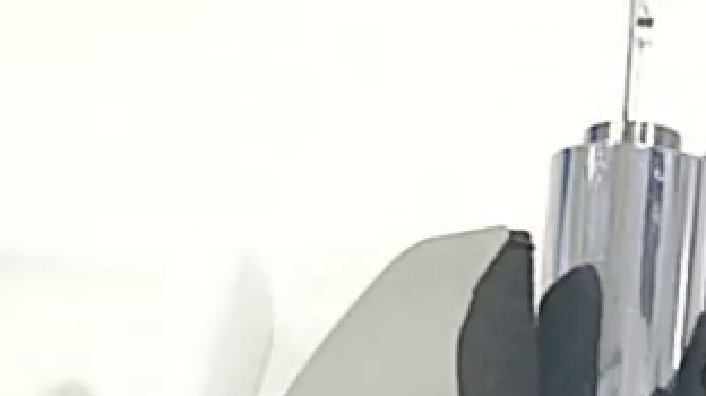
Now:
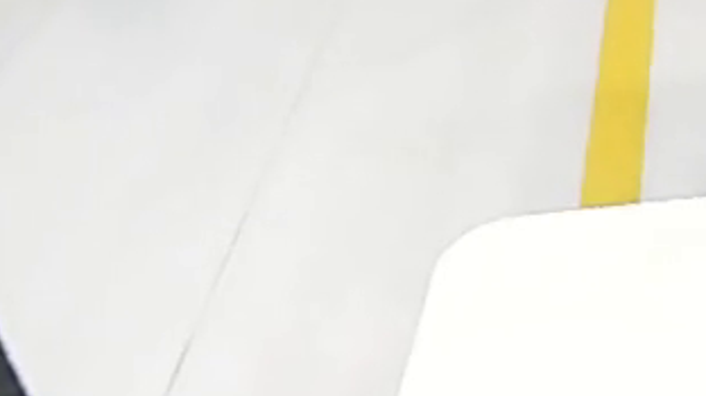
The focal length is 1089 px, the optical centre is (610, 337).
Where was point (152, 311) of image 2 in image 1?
out of view
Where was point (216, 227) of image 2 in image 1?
out of view
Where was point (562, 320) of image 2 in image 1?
out of view
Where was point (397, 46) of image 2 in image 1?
out of view
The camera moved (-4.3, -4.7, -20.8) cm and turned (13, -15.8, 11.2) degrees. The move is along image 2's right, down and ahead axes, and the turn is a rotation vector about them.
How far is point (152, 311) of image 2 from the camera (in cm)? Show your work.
In image 1: out of view, so can't triangulate
Depth ≈ 173.4 cm
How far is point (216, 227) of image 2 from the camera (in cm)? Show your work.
In image 1: out of view, so can't triangulate
Depth ≈ 186.8 cm
